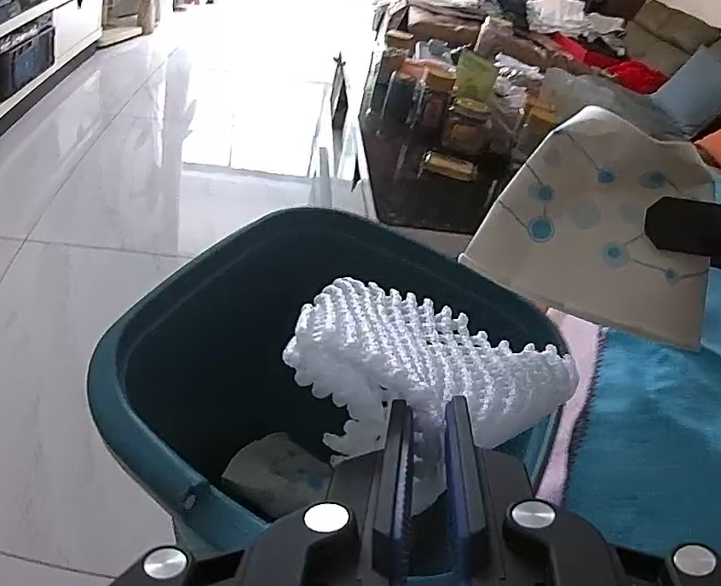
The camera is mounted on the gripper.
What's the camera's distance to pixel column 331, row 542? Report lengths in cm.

7.3

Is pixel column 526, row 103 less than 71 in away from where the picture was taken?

yes

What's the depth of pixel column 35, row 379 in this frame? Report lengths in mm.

865

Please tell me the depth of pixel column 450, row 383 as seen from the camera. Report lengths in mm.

133

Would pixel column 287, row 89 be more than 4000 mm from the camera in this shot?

no

